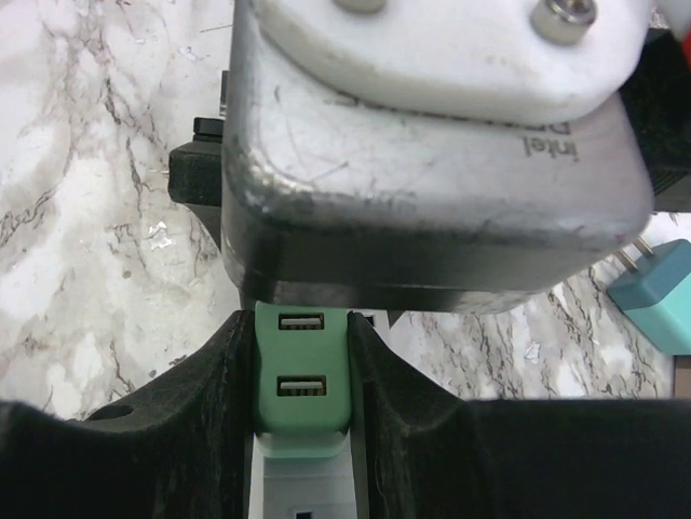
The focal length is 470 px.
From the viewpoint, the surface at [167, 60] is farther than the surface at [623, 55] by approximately 223mm.
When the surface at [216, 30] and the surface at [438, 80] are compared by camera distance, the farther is the surface at [216, 30].
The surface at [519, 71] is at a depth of 43mm.
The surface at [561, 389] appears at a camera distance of 248mm.
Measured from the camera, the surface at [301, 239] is 41mm away.
